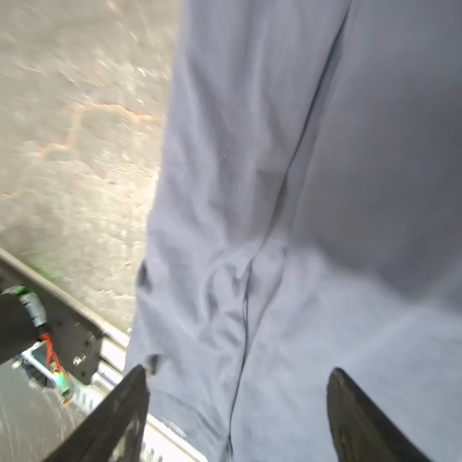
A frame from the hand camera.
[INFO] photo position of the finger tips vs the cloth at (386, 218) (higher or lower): lower
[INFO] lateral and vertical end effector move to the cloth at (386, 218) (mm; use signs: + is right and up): (82, 28)
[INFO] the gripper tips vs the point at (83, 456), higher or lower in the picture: higher
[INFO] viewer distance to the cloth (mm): 143
